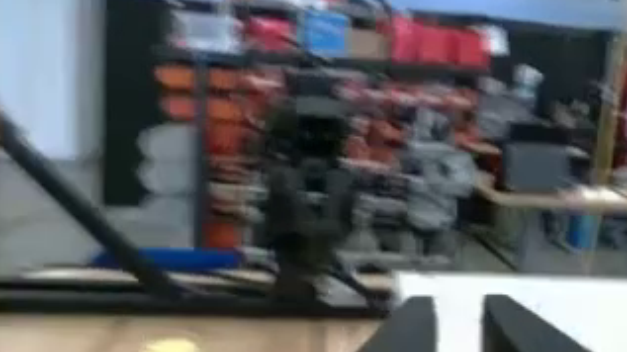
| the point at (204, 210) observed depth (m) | 3.071 |
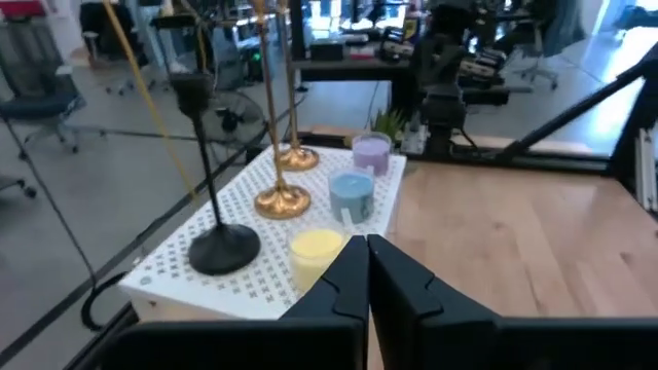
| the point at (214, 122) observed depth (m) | 2.595 |
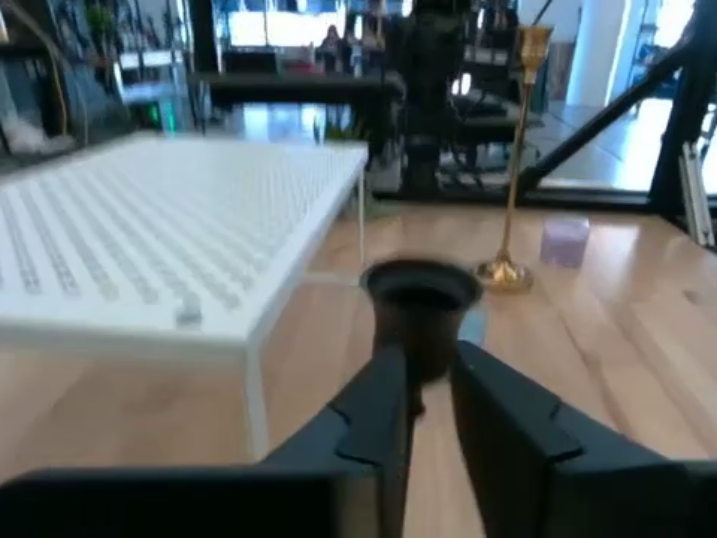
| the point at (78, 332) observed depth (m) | 0.165 |
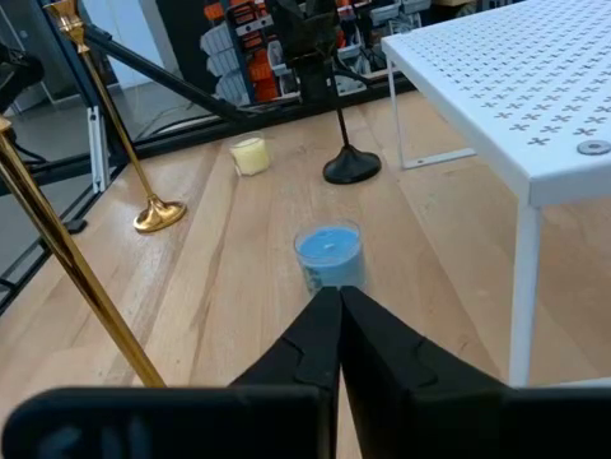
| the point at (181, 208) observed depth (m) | 0.507 |
